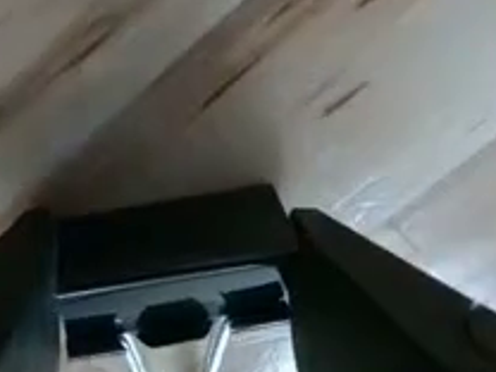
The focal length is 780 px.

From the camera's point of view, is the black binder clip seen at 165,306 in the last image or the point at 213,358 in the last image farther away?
the point at 213,358 in the last image
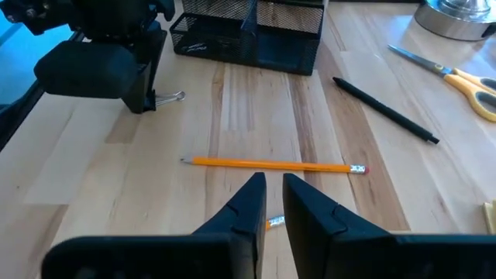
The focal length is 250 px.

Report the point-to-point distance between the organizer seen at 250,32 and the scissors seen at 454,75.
288mm
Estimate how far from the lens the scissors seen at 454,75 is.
345mm
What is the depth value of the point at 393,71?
361mm
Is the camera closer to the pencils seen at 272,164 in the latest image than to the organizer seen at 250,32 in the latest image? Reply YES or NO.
YES
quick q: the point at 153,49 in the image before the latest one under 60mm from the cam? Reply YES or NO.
NO
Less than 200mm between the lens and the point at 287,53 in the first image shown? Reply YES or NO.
YES
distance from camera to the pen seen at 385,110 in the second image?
304mm
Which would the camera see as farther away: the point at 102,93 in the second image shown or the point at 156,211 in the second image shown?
the point at 156,211 in the second image shown
